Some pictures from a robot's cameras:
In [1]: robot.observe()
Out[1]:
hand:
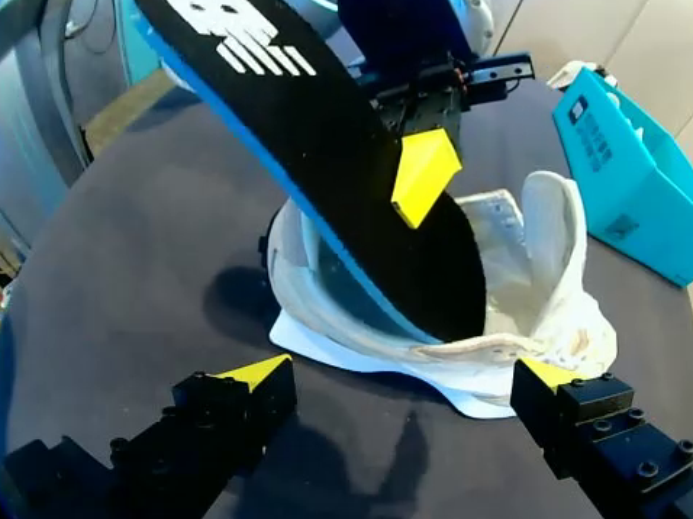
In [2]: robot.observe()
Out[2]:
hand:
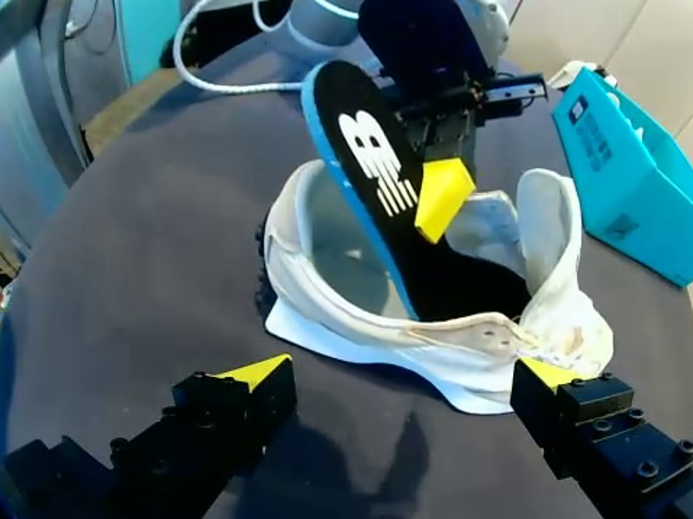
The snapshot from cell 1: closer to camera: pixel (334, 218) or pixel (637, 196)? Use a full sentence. Looking at pixel (334, 218) and pixel (637, 196), what sits nearer the lens is pixel (334, 218).
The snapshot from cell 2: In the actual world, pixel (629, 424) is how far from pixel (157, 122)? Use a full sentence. As the crow flies, pixel (629, 424) to pixel (157, 122) is 486 mm.
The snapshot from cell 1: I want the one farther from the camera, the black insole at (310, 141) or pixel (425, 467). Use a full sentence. Of the black insole at (310, 141) and pixel (425, 467), the one sitting further away is pixel (425, 467).
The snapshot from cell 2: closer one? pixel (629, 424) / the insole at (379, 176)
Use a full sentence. Between pixel (629, 424) and the insole at (379, 176), the one that comes first in depth is pixel (629, 424).
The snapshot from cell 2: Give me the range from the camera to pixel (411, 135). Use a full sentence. Pixel (411, 135) is at a depth of 176 mm.
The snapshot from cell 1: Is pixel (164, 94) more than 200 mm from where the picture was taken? yes
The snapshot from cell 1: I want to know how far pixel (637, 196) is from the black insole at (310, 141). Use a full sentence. The distance separating pixel (637, 196) and the black insole at (310, 141) is roughly 381 mm.
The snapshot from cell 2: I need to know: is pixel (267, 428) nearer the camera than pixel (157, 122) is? yes
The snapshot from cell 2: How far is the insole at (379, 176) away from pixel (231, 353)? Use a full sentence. The direct distance between the insole at (379, 176) and pixel (231, 353) works out to 165 mm.
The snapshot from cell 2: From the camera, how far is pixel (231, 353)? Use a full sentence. Seen from the camera, pixel (231, 353) lies at a depth of 206 mm.
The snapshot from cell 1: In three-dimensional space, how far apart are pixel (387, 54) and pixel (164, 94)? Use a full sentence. Pixel (387, 54) and pixel (164, 94) sit about 384 mm from each other.
